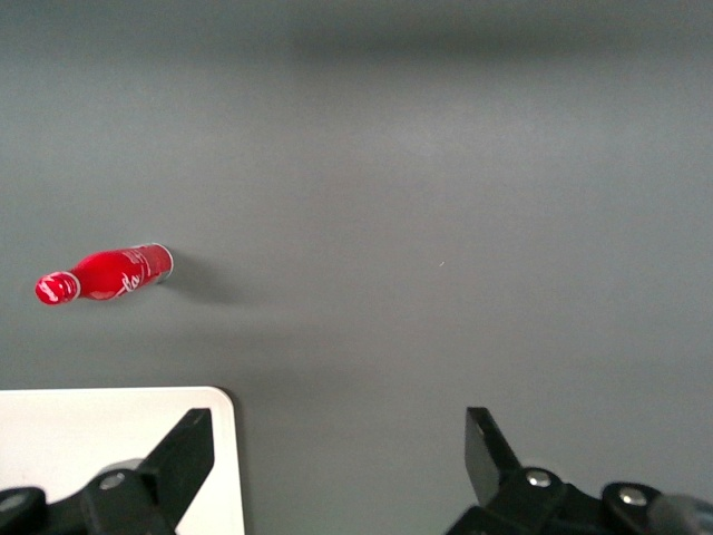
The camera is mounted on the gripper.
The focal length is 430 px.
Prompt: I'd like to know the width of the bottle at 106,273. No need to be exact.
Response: Just about 5 cm.

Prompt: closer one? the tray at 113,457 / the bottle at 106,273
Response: The bottle.

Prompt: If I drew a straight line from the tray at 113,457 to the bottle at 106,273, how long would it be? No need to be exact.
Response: Around 32 cm.

